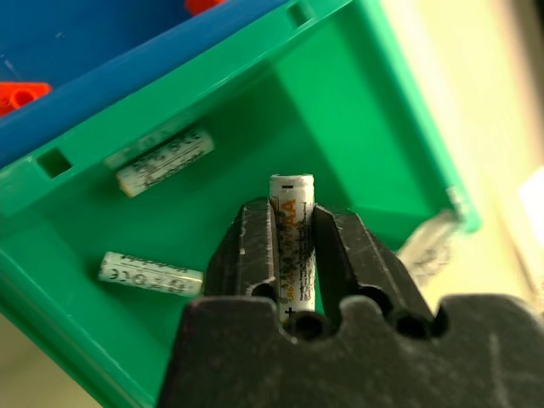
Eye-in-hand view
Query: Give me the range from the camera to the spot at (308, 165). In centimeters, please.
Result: 18.9 cm
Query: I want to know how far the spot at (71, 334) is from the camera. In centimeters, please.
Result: 10.8 cm
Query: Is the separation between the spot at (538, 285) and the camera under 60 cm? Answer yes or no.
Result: Yes
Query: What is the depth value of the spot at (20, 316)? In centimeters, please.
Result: 10.2 cm
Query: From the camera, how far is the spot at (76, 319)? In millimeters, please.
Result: 113 mm
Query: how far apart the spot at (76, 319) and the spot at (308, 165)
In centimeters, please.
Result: 13.1 cm
